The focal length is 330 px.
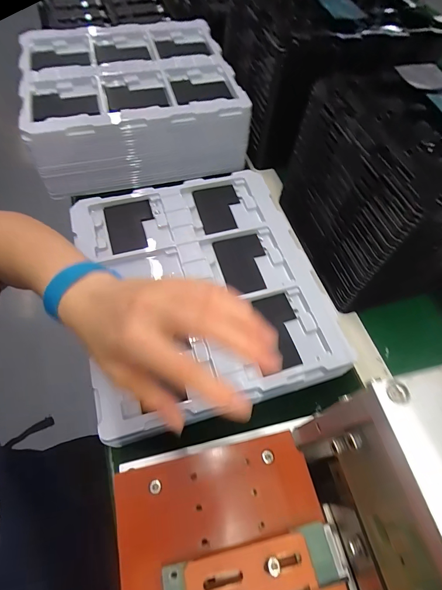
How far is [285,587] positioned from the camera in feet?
0.661

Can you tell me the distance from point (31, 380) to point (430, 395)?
0.473 m

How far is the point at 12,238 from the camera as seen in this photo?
13.00 inches

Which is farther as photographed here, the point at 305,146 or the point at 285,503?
the point at 305,146

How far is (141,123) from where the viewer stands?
1.492ft

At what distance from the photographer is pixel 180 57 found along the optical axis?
54.2 cm

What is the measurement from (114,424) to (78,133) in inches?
14.52

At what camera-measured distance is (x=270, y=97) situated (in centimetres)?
47.3

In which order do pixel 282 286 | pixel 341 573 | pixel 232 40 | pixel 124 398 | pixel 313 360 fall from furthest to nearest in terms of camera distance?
pixel 232 40 > pixel 282 286 > pixel 313 360 > pixel 124 398 > pixel 341 573

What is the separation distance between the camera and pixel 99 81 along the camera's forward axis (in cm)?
51.8

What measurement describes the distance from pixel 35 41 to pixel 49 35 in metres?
0.041

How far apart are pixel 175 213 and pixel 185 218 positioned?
0.053ft

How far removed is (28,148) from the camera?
0.458m

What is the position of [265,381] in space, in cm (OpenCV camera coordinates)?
(4.6, 9.0, 34.4)

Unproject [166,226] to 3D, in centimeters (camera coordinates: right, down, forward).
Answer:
(-7.4, -9.3, 44.9)

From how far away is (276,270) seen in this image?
422 mm

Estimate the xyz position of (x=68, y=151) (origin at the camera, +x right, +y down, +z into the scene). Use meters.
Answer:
(-0.210, -0.197, 0.454)

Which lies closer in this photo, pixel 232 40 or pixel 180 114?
pixel 180 114

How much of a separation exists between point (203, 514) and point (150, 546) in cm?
3.9

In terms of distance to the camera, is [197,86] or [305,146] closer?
[305,146]

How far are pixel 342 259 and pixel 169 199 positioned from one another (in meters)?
0.251

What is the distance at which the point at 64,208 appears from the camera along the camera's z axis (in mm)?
544

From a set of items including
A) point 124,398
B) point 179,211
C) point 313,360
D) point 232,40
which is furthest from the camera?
point 232,40
